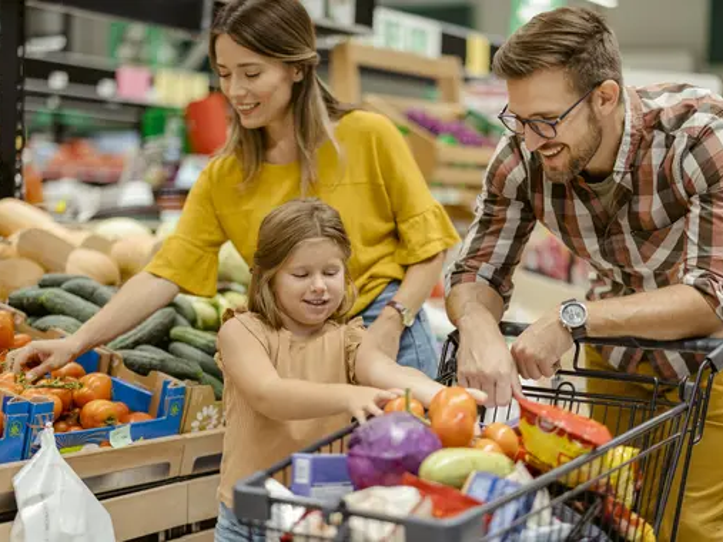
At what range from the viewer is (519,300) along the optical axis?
5295 mm

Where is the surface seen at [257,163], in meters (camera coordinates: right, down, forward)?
(-0.26, -0.27, 2.62)

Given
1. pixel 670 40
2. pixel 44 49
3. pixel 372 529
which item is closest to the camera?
pixel 372 529

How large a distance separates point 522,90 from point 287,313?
0.67 m

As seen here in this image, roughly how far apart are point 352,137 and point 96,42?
723 inches

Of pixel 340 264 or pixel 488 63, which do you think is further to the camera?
pixel 488 63

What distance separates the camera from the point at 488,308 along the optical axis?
227 centimetres

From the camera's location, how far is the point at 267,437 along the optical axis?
7.01ft

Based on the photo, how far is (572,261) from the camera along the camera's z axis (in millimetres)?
7113

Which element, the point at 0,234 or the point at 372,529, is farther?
the point at 0,234

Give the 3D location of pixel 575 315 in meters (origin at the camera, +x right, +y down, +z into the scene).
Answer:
(0.41, 0.09, 1.97)

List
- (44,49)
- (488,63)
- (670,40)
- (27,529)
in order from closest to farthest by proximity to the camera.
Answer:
(27,529) → (488,63) → (44,49) → (670,40)

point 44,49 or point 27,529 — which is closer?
point 27,529

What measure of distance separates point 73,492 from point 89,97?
7.11 m

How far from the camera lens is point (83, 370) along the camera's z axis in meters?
3.02

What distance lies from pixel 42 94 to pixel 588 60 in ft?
24.4

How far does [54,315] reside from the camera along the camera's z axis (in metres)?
3.48

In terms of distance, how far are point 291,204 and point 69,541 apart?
0.97m

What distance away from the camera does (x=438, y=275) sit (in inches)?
103

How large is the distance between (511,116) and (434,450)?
0.76m

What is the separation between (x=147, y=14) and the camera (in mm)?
4768

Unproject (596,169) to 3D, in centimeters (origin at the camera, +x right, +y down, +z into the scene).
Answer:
(49, -21, 214)

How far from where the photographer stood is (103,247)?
4.11 meters
